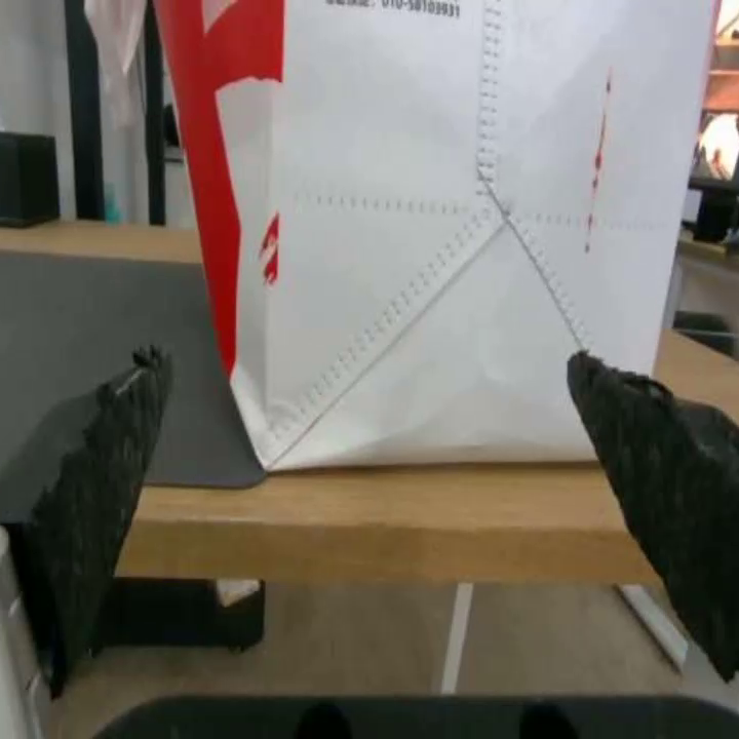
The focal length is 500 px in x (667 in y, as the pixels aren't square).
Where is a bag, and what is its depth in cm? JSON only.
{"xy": [439, 186], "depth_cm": 21.4}
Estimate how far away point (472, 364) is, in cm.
22.6
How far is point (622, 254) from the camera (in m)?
0.23
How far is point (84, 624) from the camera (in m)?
0.09
